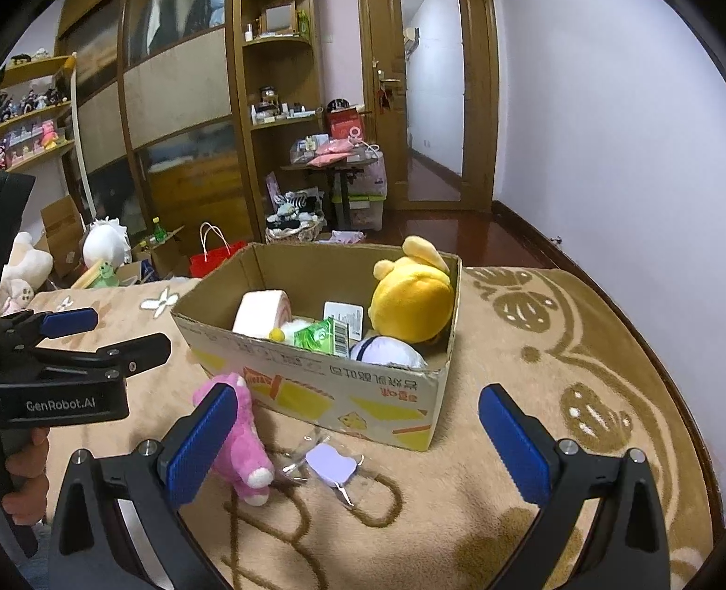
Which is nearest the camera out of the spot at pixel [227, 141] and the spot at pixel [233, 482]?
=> The spot at pixel [233, 482]
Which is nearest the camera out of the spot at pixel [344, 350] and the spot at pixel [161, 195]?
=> The spot at pixel [344, 350]
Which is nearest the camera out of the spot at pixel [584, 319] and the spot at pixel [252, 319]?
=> The spot at pixel [252, 319]
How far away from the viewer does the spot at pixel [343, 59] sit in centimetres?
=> 133.4cm
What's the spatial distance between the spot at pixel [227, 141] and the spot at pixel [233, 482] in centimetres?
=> 146.8cm
